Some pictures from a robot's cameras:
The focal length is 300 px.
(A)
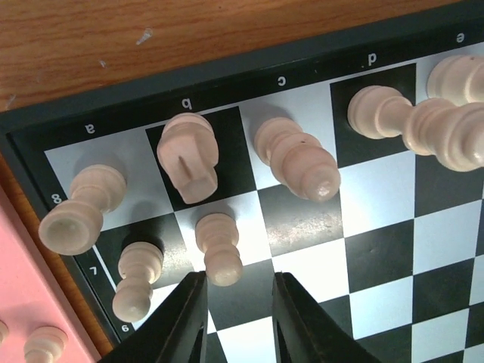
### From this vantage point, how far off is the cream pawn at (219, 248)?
Around 0.094 m

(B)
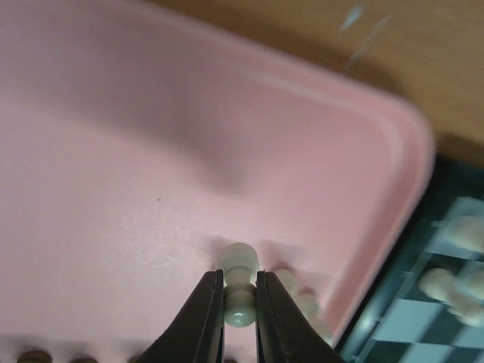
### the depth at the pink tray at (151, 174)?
Around 0.121 m

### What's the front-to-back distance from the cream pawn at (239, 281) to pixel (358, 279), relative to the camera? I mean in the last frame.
Around 0.063 m

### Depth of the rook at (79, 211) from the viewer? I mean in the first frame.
Around 0.072 m

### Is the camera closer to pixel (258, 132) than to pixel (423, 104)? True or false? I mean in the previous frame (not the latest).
False

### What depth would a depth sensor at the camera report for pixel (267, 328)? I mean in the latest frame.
Around 0.063 m

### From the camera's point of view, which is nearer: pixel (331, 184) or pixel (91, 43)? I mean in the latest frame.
Pixel (91, 43)

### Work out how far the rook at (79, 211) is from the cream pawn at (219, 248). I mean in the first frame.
Around 0.042 m

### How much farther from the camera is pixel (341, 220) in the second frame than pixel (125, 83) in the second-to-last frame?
0.058 m

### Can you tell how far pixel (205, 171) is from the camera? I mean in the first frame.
Around 0.065 m

